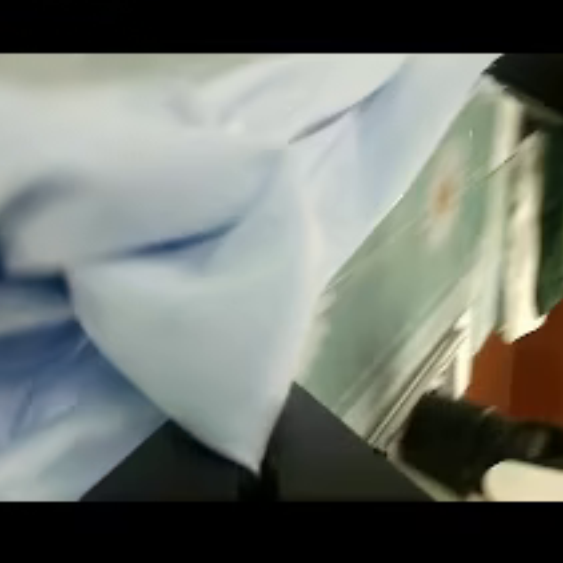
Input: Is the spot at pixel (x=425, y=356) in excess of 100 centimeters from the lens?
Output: Nope
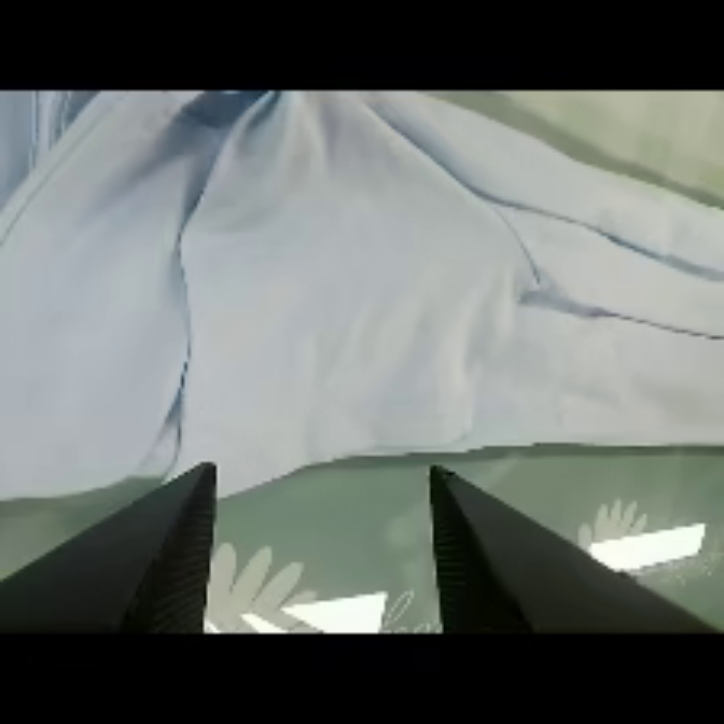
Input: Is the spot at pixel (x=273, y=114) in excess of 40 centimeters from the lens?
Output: Nope
